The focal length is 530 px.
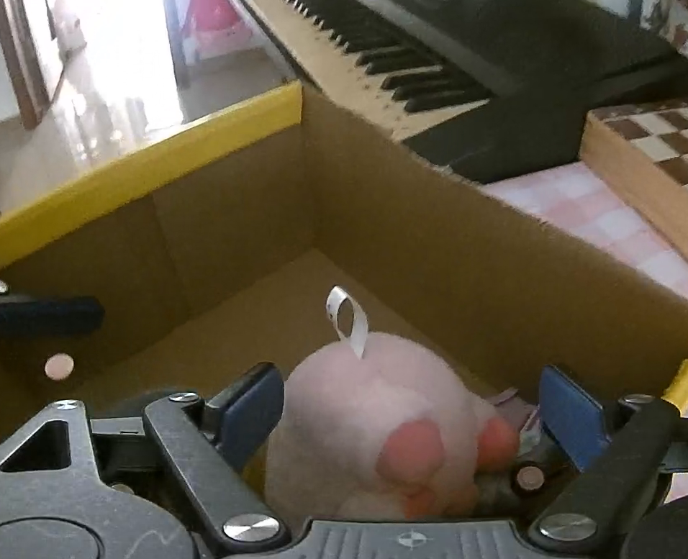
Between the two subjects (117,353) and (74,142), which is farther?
(74,142)

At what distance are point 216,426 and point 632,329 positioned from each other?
140mm

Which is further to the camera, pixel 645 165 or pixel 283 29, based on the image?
pixel 283 29

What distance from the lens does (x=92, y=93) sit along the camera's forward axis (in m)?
2.391

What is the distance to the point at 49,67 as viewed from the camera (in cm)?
240.6

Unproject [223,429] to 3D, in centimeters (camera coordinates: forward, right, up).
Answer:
(10.1, -2.4, -2.9)

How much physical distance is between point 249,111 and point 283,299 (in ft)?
0.373

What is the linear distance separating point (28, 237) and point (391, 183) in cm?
17.1

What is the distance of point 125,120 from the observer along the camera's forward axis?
6.975ft

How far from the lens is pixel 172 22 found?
2137 millimetres

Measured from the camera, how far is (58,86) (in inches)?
99.05

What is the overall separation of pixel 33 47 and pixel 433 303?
106.15 inches

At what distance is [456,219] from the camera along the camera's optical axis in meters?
0.217

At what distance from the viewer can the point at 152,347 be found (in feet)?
0.984

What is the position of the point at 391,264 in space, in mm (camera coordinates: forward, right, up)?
(280, 24, 8)

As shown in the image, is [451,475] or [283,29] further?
[283,29]

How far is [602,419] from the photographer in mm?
90

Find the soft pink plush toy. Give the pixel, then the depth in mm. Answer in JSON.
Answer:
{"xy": [386, 413], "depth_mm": 148}
